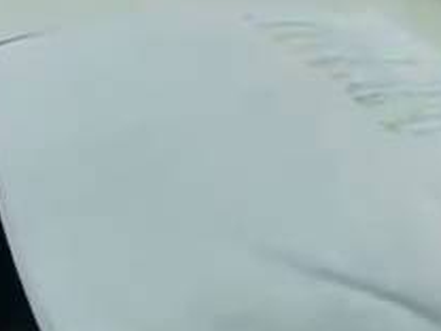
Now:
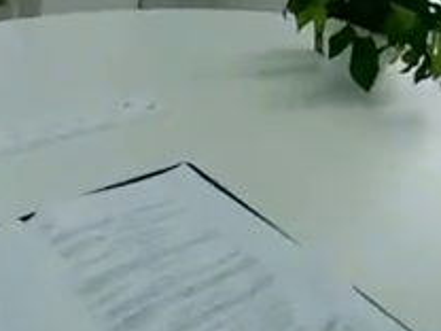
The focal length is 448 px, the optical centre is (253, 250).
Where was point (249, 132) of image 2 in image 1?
[415, 8]
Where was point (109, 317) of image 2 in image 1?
[339, 91]
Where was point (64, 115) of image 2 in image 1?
out of view
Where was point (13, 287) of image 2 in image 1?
[224, 50]
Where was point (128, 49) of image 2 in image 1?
out of view
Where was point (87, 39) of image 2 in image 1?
out of view
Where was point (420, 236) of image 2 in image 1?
out of view
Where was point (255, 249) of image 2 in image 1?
out of view
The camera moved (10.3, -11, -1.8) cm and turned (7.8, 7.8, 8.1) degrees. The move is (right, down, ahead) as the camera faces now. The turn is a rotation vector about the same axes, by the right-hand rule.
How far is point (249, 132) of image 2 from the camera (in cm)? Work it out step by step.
Match in image 1: (415, 8)
Lens distortion: too large to triangulate
Depth ≈ 57.0 cm
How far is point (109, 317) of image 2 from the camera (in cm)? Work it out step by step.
Match in image 1: (339, 91)
Lens distortion: too large to triangulate
Depth ≈ 29.1 cm
